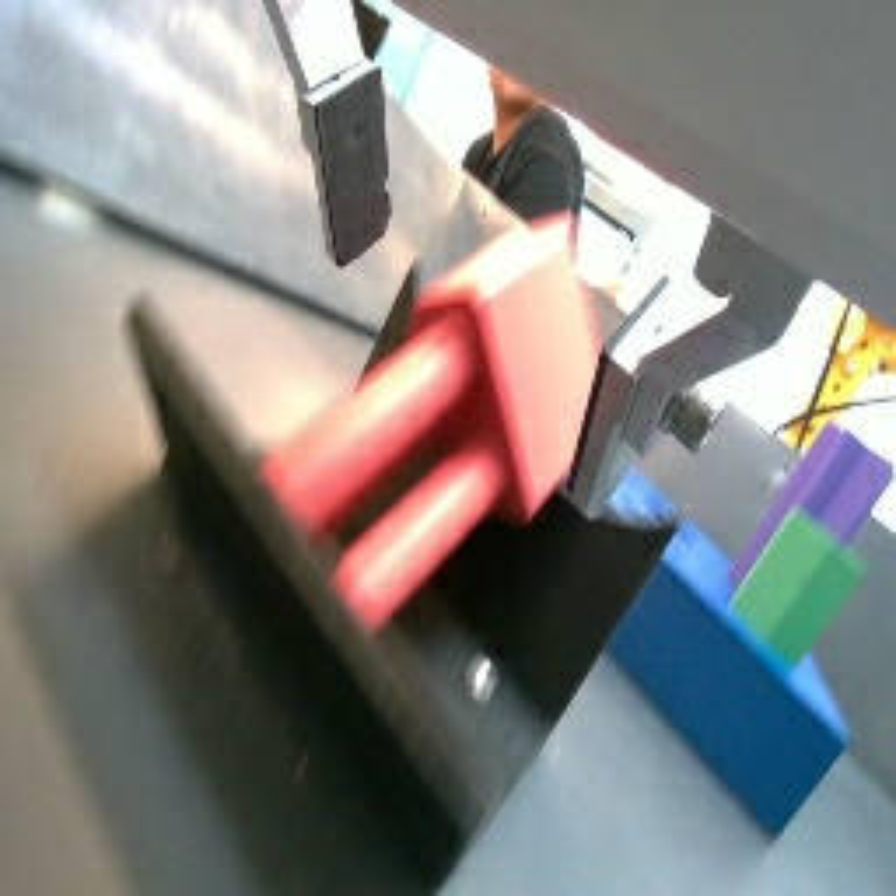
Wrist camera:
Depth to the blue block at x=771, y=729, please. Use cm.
25.0 cm.
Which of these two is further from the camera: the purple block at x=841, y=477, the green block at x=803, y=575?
The purple block.
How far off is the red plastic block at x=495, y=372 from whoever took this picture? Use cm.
14.2 cm.
